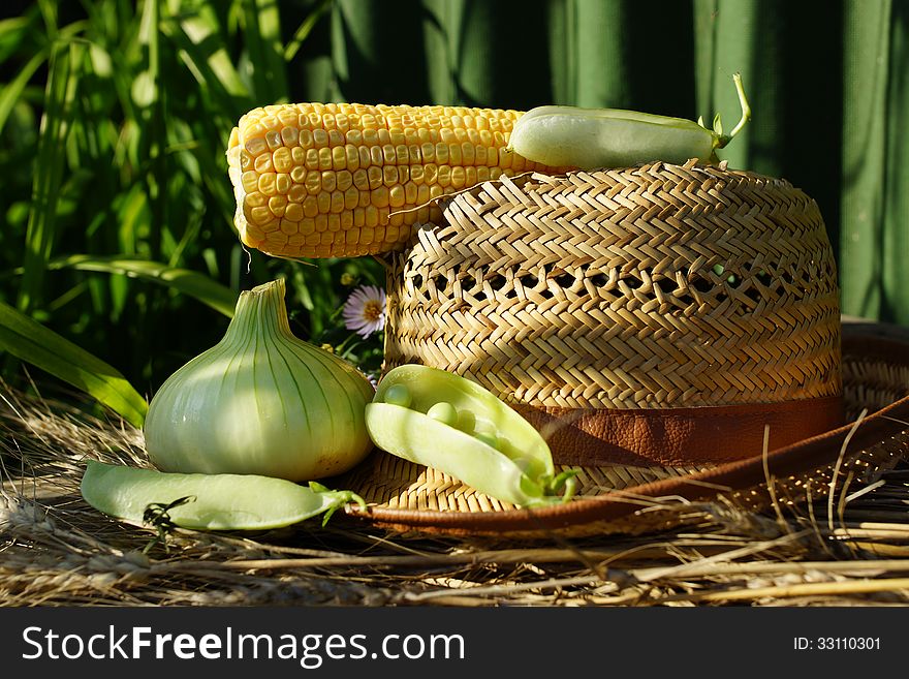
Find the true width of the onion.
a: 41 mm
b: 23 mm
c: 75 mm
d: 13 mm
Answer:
c: 75 mm
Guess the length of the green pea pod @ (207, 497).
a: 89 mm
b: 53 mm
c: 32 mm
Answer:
a: 89 mm
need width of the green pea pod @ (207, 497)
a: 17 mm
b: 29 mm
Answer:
a: 17 mm
